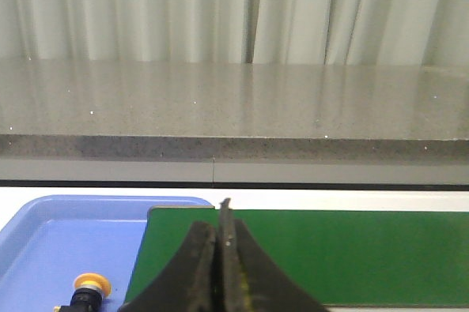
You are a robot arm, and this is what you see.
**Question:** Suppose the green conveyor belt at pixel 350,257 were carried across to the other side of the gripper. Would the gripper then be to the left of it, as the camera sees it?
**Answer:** No.

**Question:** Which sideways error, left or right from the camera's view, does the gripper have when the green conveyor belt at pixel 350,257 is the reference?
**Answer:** Left.

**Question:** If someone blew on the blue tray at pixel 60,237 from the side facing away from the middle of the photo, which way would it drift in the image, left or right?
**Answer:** Right.

